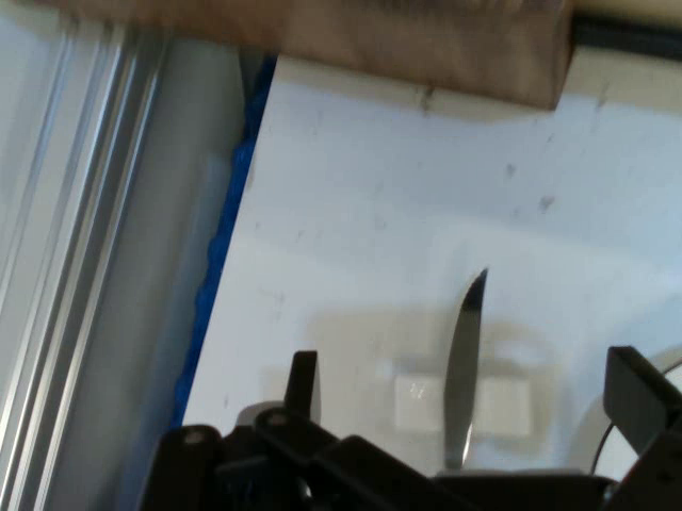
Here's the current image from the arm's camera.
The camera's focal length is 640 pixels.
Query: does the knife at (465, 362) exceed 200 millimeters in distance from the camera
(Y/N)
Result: Y
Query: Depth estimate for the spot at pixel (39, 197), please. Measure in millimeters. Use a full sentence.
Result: The camera sees the spot at pixel (39, 197) at a depth of 462 millimeters.
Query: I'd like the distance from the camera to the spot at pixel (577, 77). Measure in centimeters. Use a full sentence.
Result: The estimated depth of the spot at pixel (577, 77) from the camera is 36.4 centimeters.
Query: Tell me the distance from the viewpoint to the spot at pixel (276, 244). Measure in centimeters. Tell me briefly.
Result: The depth of the spot at pixel (276, 244) is 41.4 centimeters.
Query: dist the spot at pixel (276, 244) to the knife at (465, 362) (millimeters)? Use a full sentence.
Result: The segment joining the spot at pixel (276, 244) and the knife at (465, 362) has a length of 141 millimeters.
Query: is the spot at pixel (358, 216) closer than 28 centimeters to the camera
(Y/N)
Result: N
